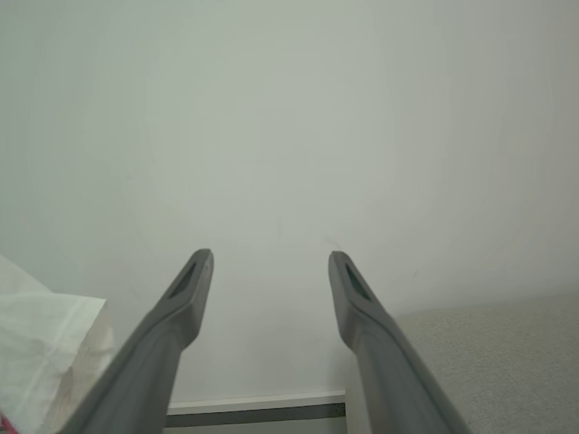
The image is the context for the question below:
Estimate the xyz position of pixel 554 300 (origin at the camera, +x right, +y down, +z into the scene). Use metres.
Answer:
(0.387, 0.121, 0.424)

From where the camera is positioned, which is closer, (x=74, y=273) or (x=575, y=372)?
(x=575, y=372)

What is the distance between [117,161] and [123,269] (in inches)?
8.82

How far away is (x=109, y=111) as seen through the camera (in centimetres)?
54.1

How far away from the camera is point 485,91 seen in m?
0.545

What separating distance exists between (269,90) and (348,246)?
329 millimetres

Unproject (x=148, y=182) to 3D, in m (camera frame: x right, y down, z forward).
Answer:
(-0.279, -0.067, 0.566)

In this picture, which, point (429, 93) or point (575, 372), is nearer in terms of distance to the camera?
point (575, 372)

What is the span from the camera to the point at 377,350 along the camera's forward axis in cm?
6.6

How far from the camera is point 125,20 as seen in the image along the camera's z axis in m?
0.513

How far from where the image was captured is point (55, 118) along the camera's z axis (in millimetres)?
541

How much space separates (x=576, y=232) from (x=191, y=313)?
2.604 feet

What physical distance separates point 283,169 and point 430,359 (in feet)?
1.278

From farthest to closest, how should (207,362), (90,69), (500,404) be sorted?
(207,362) → (90,69) → (500,404)

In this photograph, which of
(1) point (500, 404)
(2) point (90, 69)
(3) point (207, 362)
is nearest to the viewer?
(1) point (500, 404)

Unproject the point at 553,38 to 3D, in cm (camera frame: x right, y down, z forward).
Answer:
(46.0, -31.1, 52.7)

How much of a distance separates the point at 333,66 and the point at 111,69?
399mm

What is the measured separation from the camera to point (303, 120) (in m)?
0.551

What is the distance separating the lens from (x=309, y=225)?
0.588 m

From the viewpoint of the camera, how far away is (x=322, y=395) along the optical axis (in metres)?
0.660

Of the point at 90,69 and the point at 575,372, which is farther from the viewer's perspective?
the point at 90,69

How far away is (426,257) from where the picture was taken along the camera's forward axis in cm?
60.5

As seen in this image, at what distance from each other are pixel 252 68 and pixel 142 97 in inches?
8.18
